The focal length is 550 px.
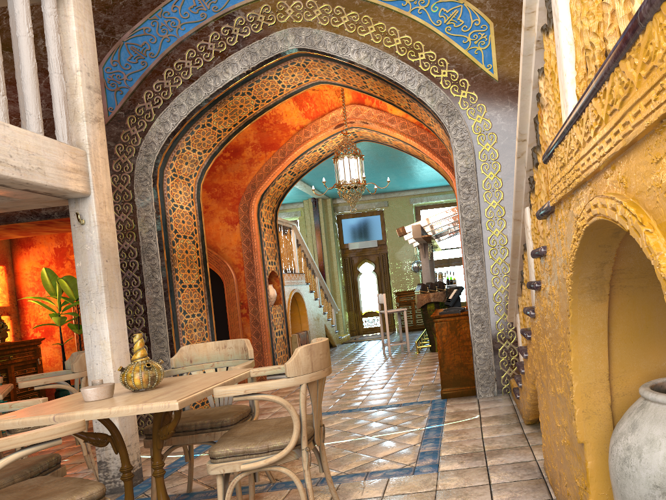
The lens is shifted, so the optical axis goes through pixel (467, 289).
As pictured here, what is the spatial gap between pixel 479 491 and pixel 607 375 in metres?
1.77

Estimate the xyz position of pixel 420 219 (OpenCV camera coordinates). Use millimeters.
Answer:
(-1517, -2264, 17761)

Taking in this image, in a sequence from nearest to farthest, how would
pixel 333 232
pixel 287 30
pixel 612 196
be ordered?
1. pixel 612 196
2. pixel 287 30
3. pixel 333 232

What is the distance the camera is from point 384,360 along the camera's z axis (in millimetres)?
11091

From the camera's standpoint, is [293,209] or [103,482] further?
[293,209]

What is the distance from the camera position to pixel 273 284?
1077 centimetres

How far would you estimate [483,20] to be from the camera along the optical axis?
21.8 feet

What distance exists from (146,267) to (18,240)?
5.32 m

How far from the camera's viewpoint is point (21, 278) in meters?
9.85

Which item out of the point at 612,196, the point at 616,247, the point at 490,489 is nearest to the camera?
the point at 612,196

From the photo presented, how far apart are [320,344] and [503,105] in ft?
14.5

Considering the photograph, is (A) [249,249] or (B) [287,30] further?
(A) [249,249]

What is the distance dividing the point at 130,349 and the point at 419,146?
5493mm

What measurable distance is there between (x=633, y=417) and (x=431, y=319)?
9391mm

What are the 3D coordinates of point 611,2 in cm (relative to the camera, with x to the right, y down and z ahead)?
(44, -90, 173)

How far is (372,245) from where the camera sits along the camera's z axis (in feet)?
58.1

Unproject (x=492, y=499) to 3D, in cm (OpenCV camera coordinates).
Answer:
(19, 137, 361)

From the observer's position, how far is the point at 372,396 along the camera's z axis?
747cm

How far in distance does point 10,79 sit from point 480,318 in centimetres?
636

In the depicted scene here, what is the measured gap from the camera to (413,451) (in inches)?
190

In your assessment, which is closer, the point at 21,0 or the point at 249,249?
the point at 21,0

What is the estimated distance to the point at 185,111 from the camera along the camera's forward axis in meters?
6.55

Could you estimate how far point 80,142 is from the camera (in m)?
4.54
